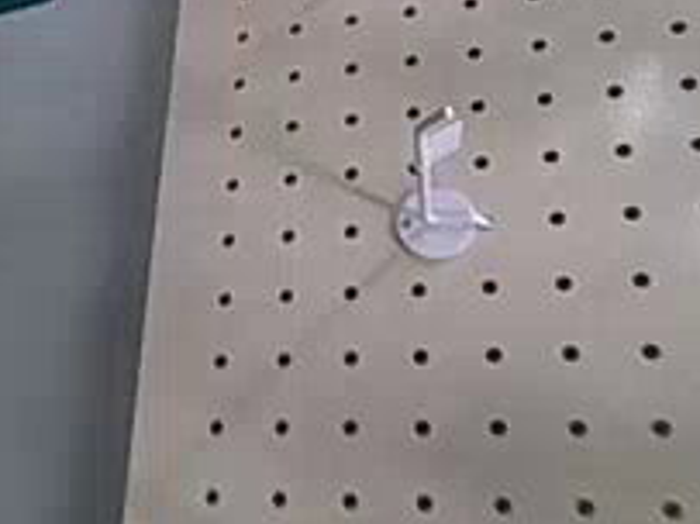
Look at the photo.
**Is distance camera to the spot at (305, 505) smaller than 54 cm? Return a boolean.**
true

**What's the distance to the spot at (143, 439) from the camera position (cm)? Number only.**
31.9

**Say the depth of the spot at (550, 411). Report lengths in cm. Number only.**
29.8

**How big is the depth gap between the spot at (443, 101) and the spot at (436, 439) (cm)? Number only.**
5.2

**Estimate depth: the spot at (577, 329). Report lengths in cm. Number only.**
30.7

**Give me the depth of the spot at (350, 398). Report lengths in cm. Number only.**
31.1

